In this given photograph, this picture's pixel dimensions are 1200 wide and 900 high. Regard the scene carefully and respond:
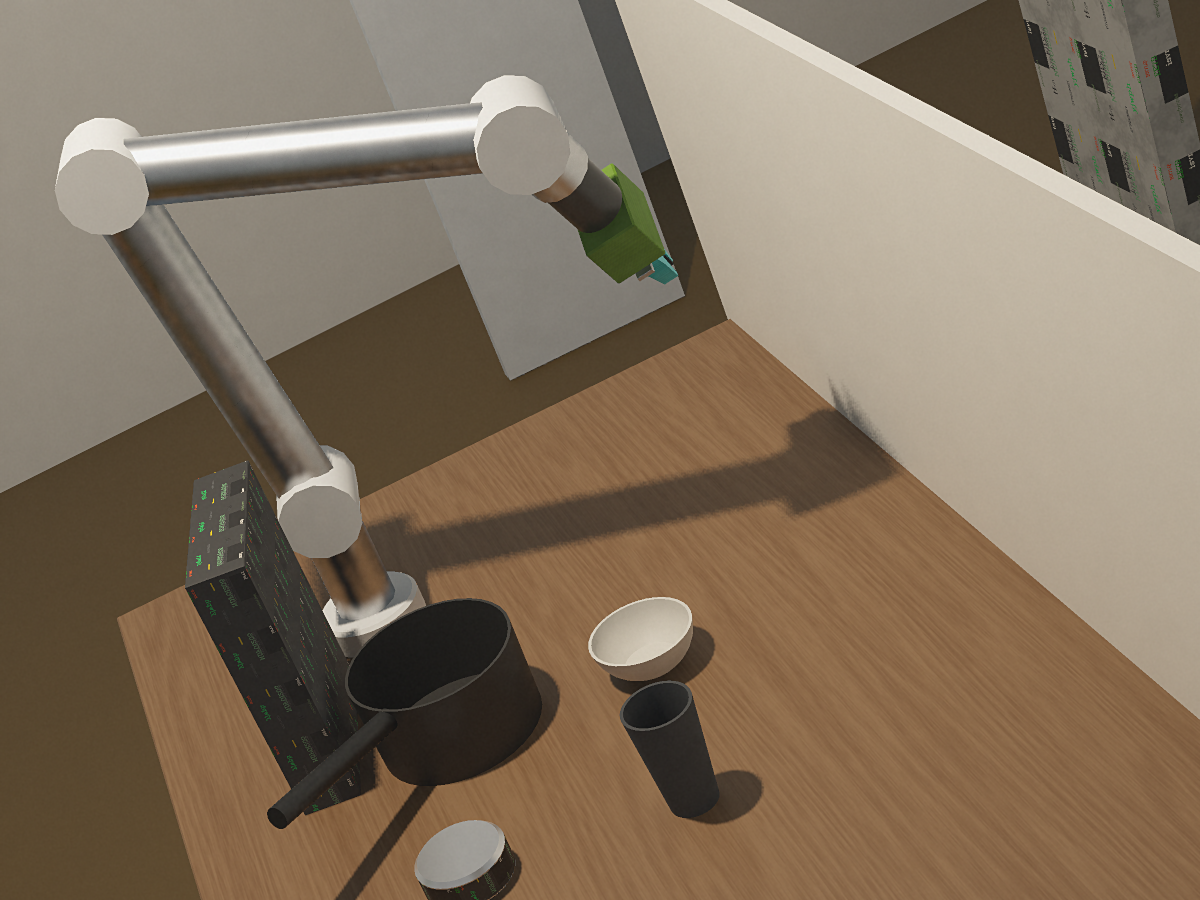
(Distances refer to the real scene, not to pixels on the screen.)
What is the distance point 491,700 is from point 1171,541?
0.67 m

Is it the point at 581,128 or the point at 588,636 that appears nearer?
the point at 588,636

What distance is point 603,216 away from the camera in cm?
208.6

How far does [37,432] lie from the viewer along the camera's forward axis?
14.905 feet

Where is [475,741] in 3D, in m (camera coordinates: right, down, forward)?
(-0.117, 0.273, 2.045)

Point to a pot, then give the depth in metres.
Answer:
[424, 674], 2.189 metres

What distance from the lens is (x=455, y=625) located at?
217.0cm

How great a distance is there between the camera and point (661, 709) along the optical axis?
1.91 meters

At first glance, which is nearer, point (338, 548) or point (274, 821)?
point (274, 821)

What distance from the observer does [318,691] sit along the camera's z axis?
207.8 cm

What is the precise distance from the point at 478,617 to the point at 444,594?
21.1 centimetres

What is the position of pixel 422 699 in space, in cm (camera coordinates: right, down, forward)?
(-17.8, 25.1, 219.4)

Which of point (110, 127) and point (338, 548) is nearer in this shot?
point (110, 127)

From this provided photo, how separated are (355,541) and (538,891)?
516 millimetres

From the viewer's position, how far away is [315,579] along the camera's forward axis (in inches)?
97.68

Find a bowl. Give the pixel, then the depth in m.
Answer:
[643,638], 2.143 m

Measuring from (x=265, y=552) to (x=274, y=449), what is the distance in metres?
0.16

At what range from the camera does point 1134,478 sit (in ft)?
5.51

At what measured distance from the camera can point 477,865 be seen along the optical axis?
6.201 feet
